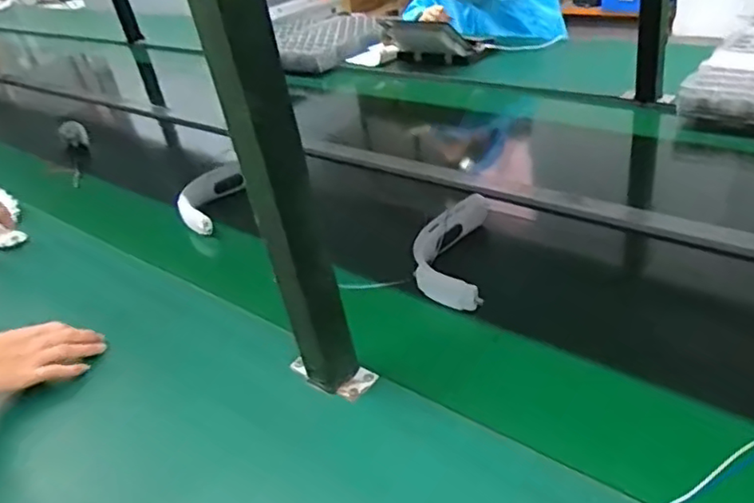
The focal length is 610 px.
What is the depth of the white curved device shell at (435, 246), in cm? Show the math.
Opposite edges: (471, 194), (462, 312)
Real size ≈ 15.8 cm
Size in pixels = sqrt((471 - 462)^2 + (312 - 194)^2) = 118 px
Distance = focal length * real size / size in pixels = 610 * 15.8 / 118 = 81.7 cm
